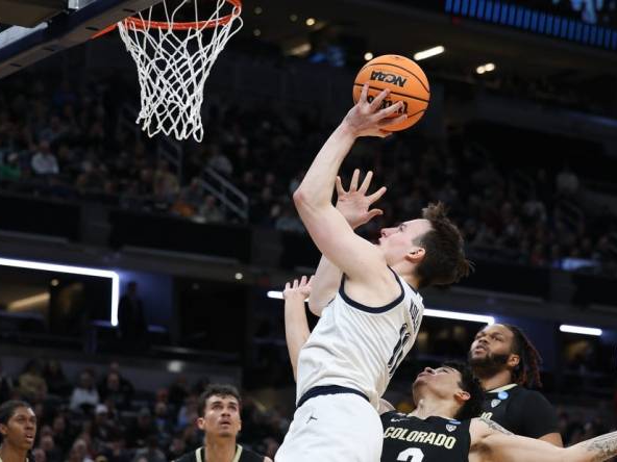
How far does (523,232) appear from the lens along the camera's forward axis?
26.7 meters

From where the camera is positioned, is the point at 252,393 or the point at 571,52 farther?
the point at 571,52

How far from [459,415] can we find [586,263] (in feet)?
67.2

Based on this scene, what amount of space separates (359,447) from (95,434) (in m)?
11.6

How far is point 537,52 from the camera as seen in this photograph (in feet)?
108

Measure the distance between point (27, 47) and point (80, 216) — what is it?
1409 cm

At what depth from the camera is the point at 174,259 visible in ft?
73.9

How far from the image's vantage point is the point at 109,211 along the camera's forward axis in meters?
21.3

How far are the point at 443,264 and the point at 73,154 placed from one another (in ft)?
55.2

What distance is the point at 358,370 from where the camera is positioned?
5009 mm

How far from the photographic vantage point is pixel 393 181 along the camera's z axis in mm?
26387

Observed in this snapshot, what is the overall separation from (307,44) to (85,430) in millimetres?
19283

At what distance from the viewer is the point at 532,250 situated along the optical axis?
26127 mm

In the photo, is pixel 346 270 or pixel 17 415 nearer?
pixel 346 270

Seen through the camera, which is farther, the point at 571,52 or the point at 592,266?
the point at 571,52

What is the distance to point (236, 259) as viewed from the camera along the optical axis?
22.6 metres

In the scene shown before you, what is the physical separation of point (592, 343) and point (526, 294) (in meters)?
5.60

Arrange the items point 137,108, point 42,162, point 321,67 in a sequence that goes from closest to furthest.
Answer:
point 42,162, point 137,108, point 321,67

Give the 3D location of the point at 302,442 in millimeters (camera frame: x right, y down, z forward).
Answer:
(-20, 757, 4893)

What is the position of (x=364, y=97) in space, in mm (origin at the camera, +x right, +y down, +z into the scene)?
(213, -511, 5219)

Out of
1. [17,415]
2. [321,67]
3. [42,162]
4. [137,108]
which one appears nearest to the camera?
[17,415]

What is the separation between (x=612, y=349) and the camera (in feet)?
99.1

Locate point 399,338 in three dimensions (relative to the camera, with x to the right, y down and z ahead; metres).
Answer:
(0.34, 0.41, 5.17)
